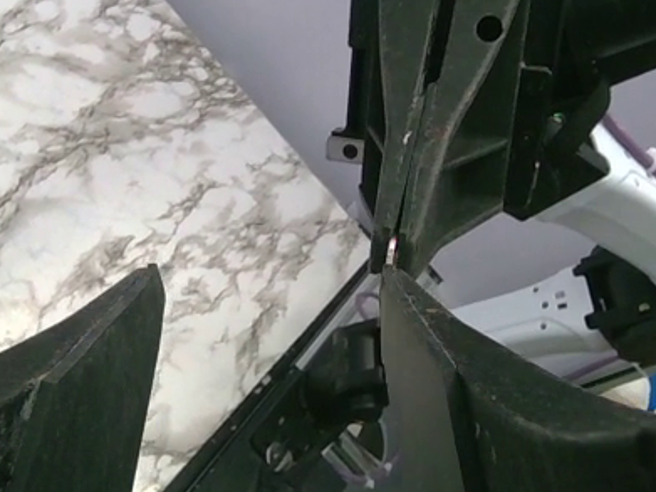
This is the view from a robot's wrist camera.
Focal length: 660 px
Which of these two is further from the camera: the surface at (356,457), the surface at (356,195)? Use a full sentence. Of the surface at (356,457) and the surface at (356,195), the one sitting further away is the surface at (356,195).
distance from the surface at (356,457) to the surface at (79,284)? Use a full sentence. The straight-line distance between the surface at (356,457) and the surface at (79,284) is 34.8 centimetres.
How far away does the surface at (79,284) sit from the point where this was shot? Use a full sentence. The camera is separated from the surface at (79,284) by 64.3 centimetres.
how far away is the surface at (208,168) from the camera in this shot
Use a full sentence. The surface at (208,168) has a depth from the camera of 81.2 centimetres.
Work out how far the surface at (0,106) is from the surface at (581,319). Use a full sentence. The segment joining the surface at (0,106) and the surface at (581,319) has a length of 60.4 centimetres.
Calculate the distance from the surface at (356,195) to the surface at (208,168). Use a full sentence. The distance from the surface at (356,195) to the surface at (208,168) is 23.5 centimetres.
